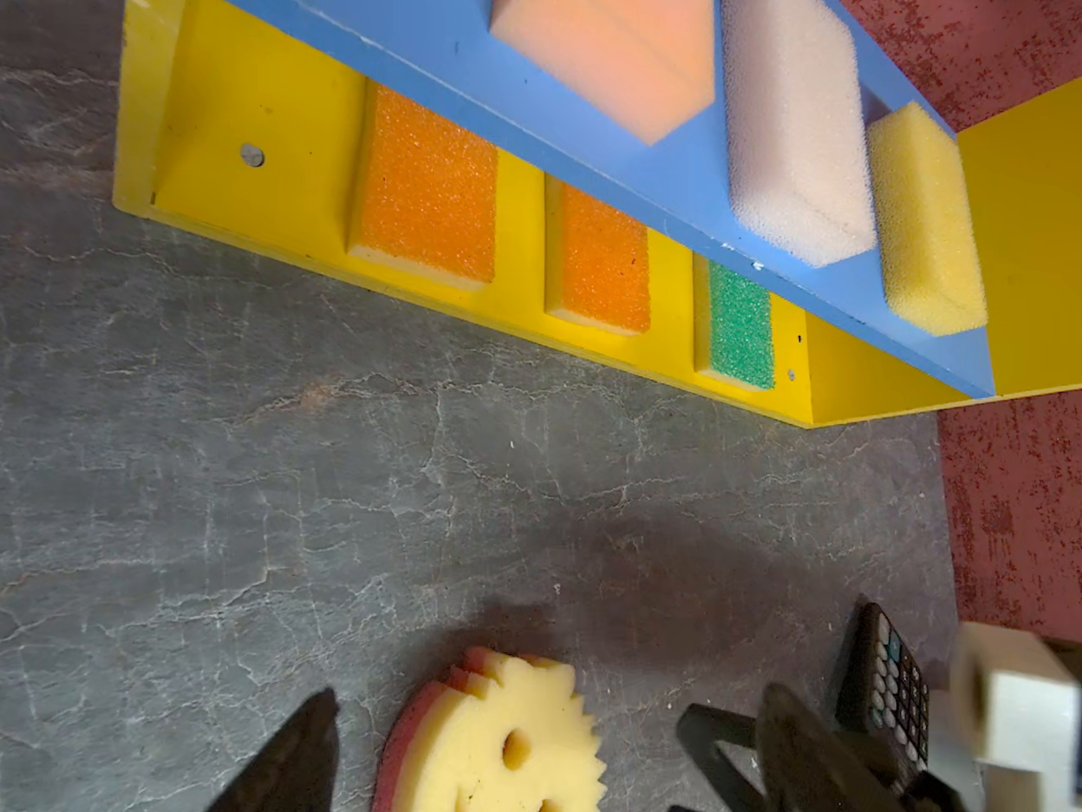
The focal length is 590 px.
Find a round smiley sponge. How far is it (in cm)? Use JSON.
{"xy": [488, 782], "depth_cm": 24.7}
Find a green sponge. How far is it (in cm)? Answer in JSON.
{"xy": [731, 301], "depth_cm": 43.0}
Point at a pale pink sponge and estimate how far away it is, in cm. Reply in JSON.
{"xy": [603, 9], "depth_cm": 16.9}
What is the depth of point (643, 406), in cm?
40.2
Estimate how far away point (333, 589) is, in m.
0.259
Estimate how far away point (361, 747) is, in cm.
25.4
